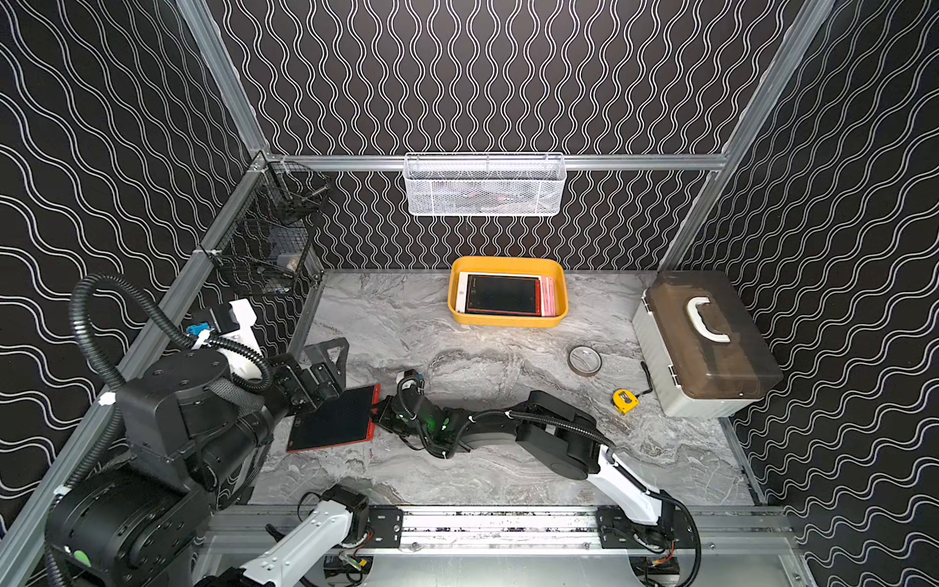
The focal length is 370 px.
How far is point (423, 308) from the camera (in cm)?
113.5
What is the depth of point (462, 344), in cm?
104.9
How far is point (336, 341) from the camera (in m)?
0.461
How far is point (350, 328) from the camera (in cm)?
108.3
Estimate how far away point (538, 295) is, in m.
1.128
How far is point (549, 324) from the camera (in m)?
1.068
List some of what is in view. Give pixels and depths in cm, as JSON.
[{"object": "white writing tablet", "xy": [463, 278], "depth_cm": 118.0}, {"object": "yellow tape measure", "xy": [625, 402], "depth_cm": 91.5}, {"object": "pink writing tablet", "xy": [548, 300], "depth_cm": 112.5}, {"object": "yellow plastic storage tray", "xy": [555, 268], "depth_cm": 115.2}]
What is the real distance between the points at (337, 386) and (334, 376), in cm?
1.1
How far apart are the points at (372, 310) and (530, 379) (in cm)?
51.9
